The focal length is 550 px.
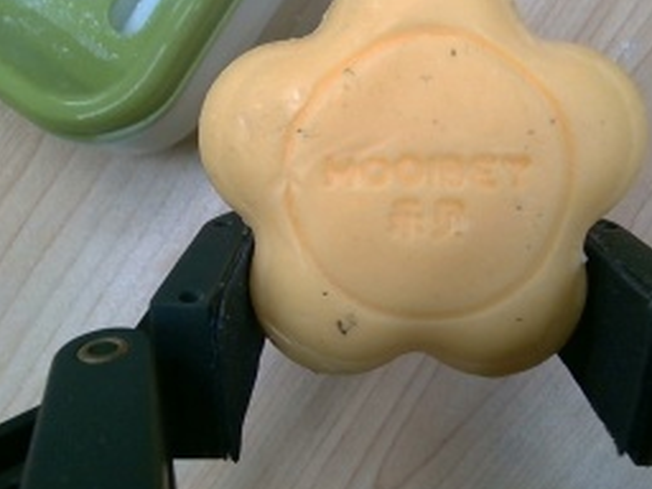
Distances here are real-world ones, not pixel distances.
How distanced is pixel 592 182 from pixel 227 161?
4.3cm

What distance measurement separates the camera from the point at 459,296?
65mm

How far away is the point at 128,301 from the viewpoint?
0.491 feet

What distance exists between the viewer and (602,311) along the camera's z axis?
0.247ft

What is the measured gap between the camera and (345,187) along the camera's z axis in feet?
0.208

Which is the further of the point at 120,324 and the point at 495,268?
the point at 120,324

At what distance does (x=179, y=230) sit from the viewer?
0.483 feet

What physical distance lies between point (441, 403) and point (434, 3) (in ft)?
0.343

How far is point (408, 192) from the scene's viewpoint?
0.063m

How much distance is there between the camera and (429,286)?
65 millimetres

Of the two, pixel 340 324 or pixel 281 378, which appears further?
pixel 281 378

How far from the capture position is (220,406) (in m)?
0.070

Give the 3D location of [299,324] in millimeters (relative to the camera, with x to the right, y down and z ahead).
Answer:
(-3, 10, 68)

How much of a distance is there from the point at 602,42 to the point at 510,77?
0.091 metres

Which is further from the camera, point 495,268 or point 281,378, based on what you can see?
point 281,378

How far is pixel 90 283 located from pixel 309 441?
2.83 inches

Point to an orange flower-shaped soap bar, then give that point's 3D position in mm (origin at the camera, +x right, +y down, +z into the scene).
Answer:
(424,159), at (11, -10, 62)

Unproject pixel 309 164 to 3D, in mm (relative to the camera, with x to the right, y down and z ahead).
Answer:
(-2, -9, 63)
